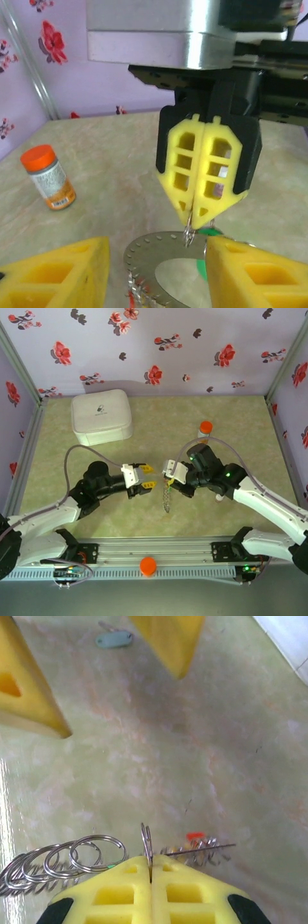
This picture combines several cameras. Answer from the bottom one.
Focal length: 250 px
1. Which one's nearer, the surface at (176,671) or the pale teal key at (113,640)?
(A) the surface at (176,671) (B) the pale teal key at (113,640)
A
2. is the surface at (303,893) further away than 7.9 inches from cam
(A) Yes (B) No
A
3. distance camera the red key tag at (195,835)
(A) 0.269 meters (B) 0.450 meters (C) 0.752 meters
A
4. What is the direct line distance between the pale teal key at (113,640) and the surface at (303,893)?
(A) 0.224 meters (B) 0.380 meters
B
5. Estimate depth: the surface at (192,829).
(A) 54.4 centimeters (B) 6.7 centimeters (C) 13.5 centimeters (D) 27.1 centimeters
D
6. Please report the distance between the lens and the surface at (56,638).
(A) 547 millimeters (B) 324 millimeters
B
